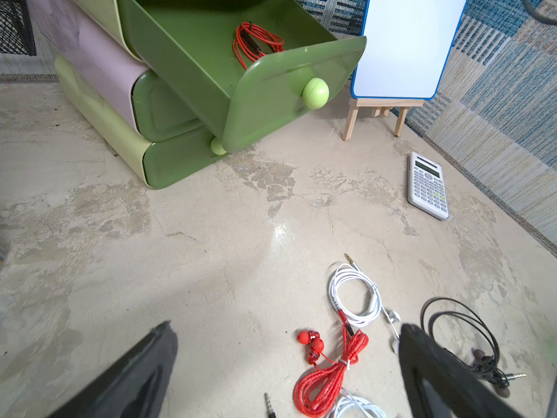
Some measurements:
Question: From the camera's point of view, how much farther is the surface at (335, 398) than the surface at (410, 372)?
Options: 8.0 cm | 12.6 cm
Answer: 12.6 cm

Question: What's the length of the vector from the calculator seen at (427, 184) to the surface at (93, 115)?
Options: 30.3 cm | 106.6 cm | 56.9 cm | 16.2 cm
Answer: 56.9 cm

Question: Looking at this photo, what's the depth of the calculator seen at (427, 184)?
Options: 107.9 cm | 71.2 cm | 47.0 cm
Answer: 47.0 cm

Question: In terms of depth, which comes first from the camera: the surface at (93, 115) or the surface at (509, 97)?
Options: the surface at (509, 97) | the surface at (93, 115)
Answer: the surface at (93, 115)

